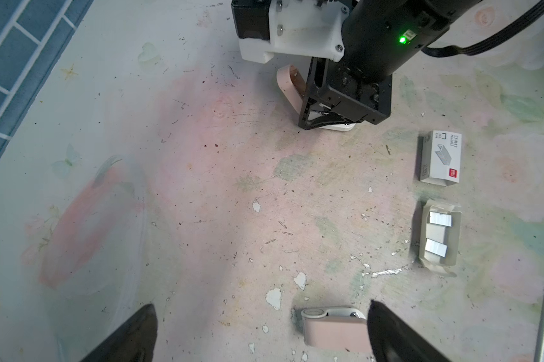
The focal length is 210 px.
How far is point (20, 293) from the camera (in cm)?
28.5
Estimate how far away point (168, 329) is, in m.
0.253
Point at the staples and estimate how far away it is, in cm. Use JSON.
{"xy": [436, 247], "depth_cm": 23.0}
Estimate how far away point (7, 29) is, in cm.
32.4
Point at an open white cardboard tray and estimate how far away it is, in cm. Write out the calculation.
Pixel: (456, 241)
Edges: (436, 266), (443, 202)
Size in pixels = sqrt((443 - 436)^2 + (266 - 202)^2) = 64 px
True size: about 6.6 cm
Depth = focal length * true size / size in pixels = 210 * 6.6 / 64 = 21.7 cm
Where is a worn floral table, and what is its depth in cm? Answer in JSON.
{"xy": [194, 178], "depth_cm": 28.8}
